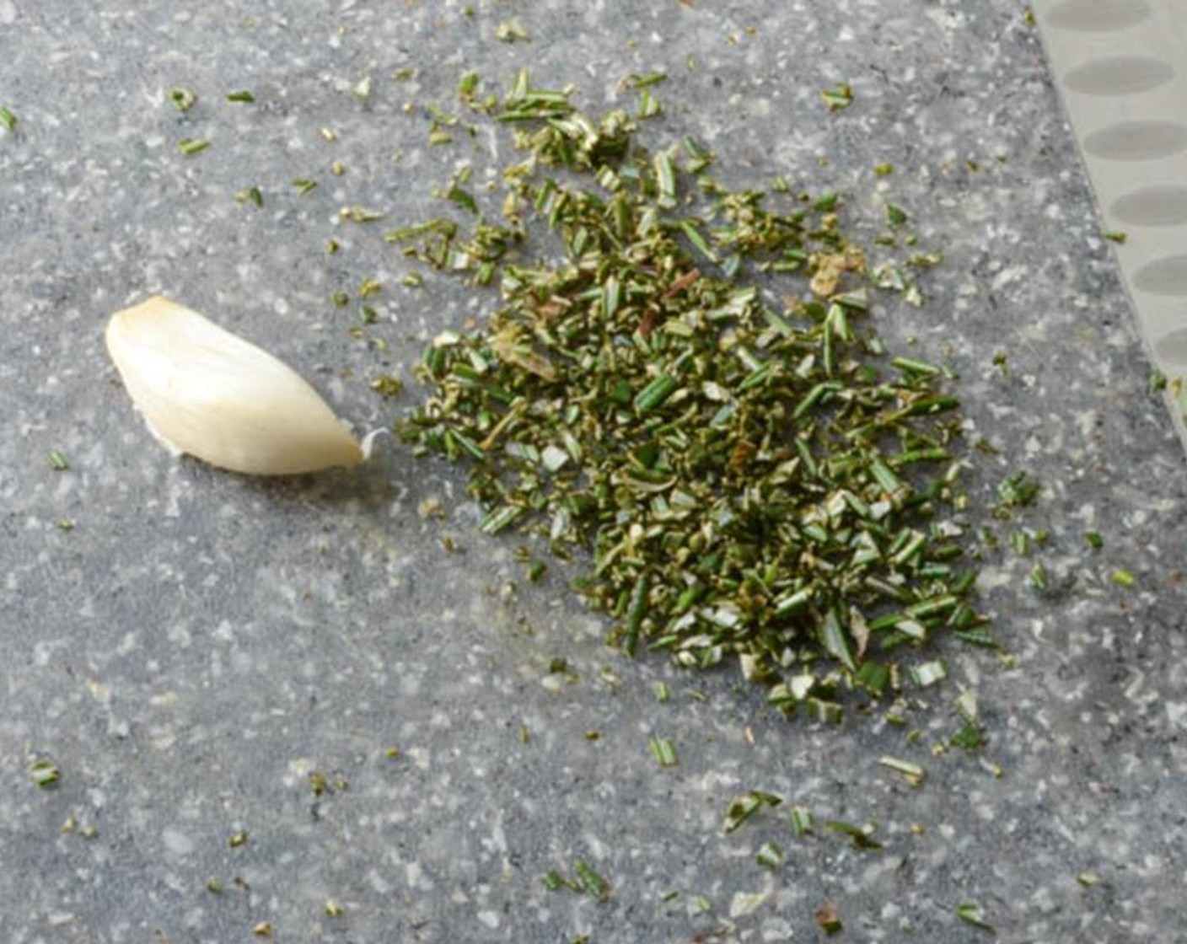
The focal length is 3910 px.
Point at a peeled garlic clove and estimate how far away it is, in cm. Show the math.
Position in the image: (223, 395)
Edges: (107, 327), (354, 464)
Apparent span = sqrt((354 - 107)^2 + (464 - 327)^2) = 282 px
True span: about 3.0 cm
Depth = focal length * true span / apparent span = 3910 * 3.0 / 282 = 41.6 cm
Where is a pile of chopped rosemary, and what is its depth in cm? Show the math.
Position in the image: (697, 410)
Edges: (464, 82), (930, 680)
Apparent span = sqrt((930 - 464)^2 + (680 - 82)^2) = 758 px
True span: about 8.1 cm
Depth = focal length * true span / apparent span = 3910 * 8.1 / 758 = 41.8 cm
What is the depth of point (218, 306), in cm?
42.9
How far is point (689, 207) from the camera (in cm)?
43.2
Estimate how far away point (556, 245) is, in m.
0.430
